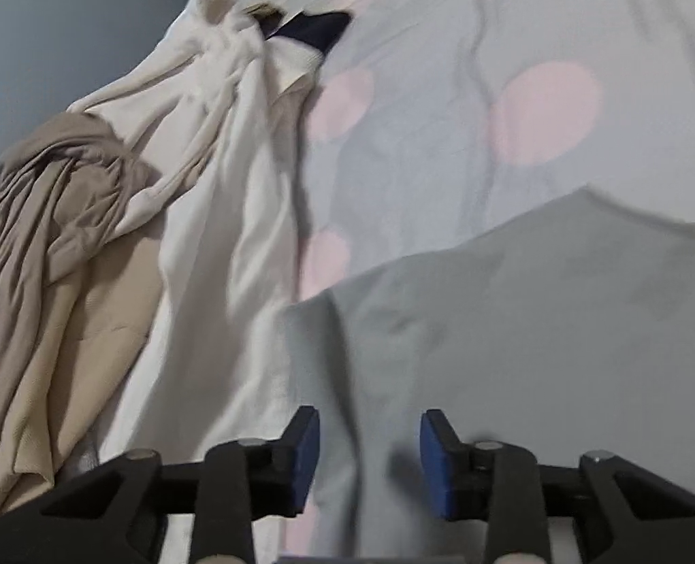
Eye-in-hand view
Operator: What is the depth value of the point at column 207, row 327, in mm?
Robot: Approx. 302 mm.
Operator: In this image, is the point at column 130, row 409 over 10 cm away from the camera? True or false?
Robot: True.
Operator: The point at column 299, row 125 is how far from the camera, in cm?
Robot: Approx. 40.9 cm.
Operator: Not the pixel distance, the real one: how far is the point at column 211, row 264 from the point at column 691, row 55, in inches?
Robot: Approx. 12.0 in.
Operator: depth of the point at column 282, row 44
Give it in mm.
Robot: Approx. 433 mm.
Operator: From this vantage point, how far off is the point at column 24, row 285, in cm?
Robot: Approx. 30.3 cm.
